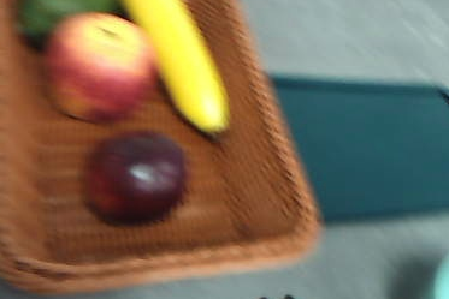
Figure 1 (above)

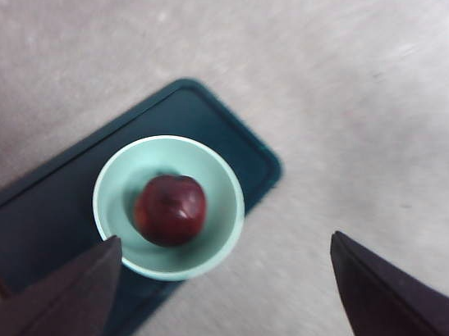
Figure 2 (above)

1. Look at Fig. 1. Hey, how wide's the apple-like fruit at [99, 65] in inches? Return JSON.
{"result_in": 2.8}
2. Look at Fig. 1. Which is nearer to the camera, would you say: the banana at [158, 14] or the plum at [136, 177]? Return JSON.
{"result": "plum"}
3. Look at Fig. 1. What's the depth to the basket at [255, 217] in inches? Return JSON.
{"result_in": 15.4}
